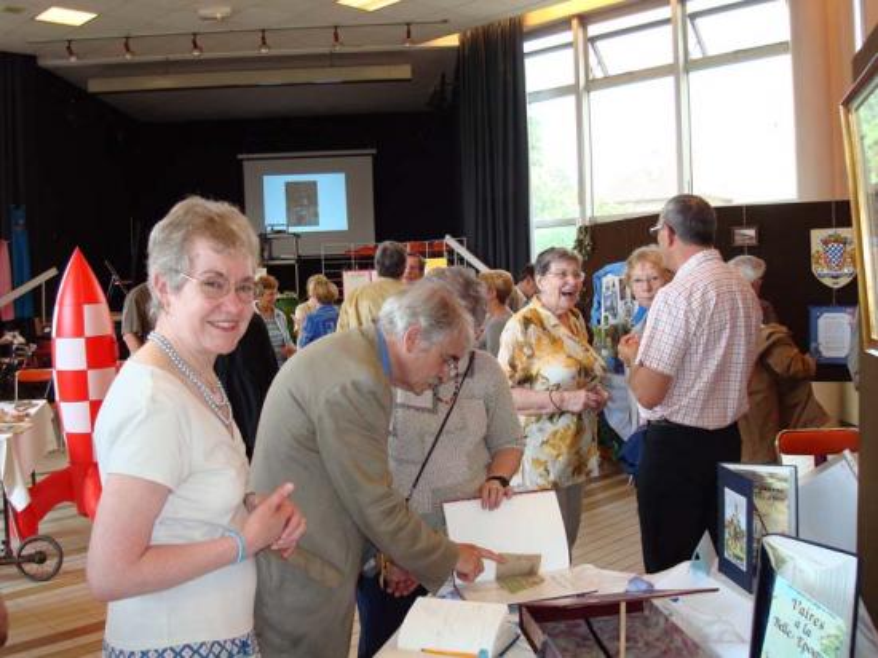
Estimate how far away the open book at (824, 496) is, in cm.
171.7
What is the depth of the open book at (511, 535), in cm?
185.4
